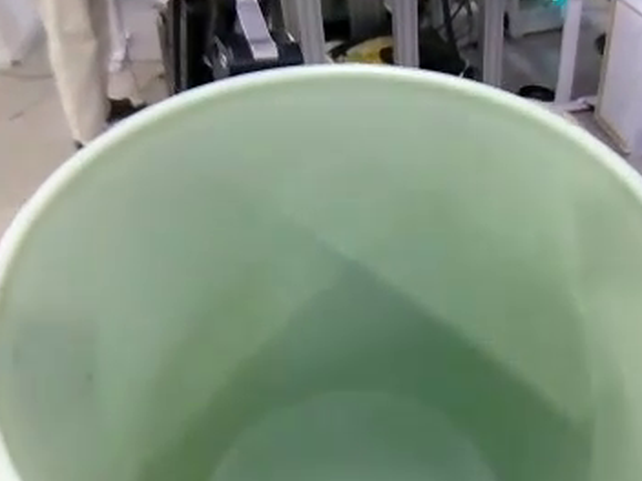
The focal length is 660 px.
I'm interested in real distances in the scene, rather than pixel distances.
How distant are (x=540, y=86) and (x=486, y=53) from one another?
0.51m

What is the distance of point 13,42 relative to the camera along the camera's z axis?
3.12m

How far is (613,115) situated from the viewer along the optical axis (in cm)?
196.2

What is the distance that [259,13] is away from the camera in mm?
232

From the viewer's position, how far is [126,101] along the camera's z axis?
2.49 meters

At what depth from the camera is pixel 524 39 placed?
2.62 metres

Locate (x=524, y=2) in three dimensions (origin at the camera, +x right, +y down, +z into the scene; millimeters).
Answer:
(815, -1004, 2543)

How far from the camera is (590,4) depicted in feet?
7.66

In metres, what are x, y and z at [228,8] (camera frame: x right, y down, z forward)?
(-0.035, -0.084, 0.230)

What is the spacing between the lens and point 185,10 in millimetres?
252

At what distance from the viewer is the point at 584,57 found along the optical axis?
241.1 centimetres

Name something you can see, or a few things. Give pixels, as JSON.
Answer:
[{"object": "sage green cup", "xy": [345, 378]}]
